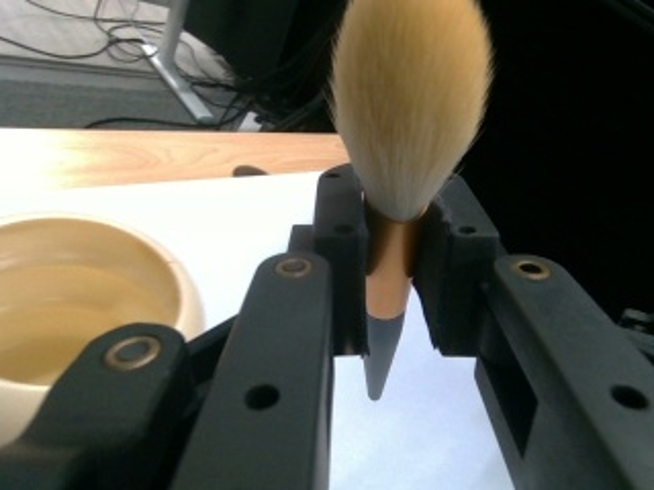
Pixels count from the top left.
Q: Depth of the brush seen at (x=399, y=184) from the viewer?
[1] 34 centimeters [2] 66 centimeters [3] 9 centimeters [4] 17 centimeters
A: 3
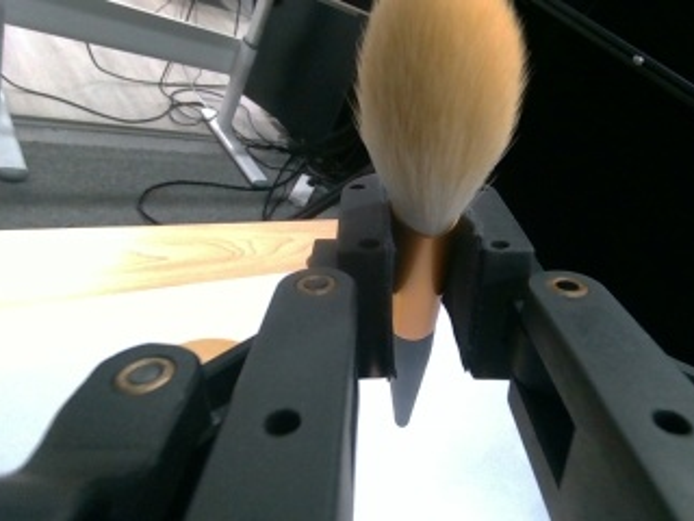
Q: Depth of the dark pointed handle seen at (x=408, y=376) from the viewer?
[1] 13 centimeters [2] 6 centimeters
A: 1
